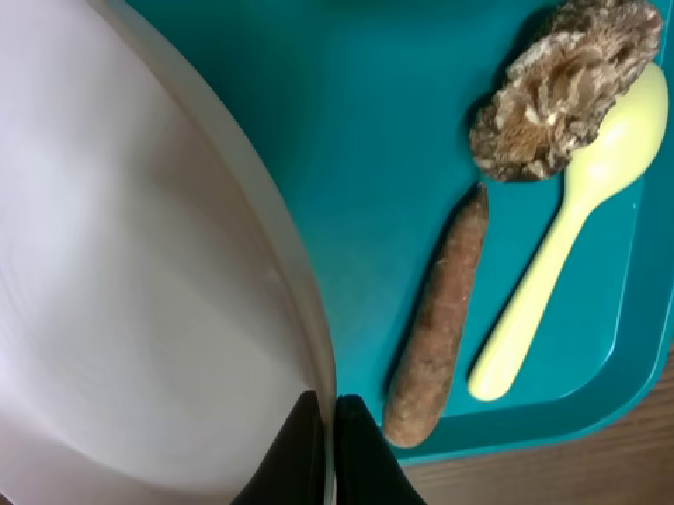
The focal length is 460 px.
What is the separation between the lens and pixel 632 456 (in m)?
0.27

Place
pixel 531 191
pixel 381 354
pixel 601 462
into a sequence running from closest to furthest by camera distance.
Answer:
pixel 531 191, pixel 381 354, pixel 601 462

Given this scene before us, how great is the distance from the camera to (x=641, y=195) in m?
0.19

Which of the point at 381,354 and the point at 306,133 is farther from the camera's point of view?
the point at 381,354

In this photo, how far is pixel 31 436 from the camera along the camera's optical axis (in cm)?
14.1

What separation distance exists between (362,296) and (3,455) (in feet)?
0.46

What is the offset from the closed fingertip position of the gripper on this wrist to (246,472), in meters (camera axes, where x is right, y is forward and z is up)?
(-0.024, 0.037, -0.030)

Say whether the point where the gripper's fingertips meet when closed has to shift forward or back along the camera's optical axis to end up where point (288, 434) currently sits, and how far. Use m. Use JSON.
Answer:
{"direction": "back", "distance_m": 0.022}

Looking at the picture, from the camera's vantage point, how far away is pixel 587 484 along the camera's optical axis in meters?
0.28

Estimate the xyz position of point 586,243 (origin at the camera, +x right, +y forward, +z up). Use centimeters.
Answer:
(10.9, 19.9, 0.4)

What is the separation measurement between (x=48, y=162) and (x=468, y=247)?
143 millimetres

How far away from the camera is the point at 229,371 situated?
4.79 inches

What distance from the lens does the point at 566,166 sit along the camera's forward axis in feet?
0.54

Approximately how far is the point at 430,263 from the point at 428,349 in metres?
0.04

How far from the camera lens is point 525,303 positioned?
205 mm

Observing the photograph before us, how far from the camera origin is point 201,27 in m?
0.15

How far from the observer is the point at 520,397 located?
23.7 cm

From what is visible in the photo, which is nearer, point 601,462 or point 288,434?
point 288,434

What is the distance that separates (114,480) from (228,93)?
135 millimetres

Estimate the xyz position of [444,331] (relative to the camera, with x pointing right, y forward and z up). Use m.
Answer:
(0.045, 0.190, -0.033)

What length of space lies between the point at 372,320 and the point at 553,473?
16.3 centimetres

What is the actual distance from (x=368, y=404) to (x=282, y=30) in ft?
0.57

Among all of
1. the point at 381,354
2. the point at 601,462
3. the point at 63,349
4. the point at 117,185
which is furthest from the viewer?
the point at 601,462

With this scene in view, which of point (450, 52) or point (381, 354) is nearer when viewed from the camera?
point (450, 52)

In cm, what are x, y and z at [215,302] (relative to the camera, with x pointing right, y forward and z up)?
(-3.1, 11.5, -1.3)

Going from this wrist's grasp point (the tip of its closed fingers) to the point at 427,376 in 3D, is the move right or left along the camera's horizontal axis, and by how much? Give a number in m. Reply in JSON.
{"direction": "right", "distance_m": 0.041}

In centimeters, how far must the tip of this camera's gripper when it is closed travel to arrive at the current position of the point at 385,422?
13.1
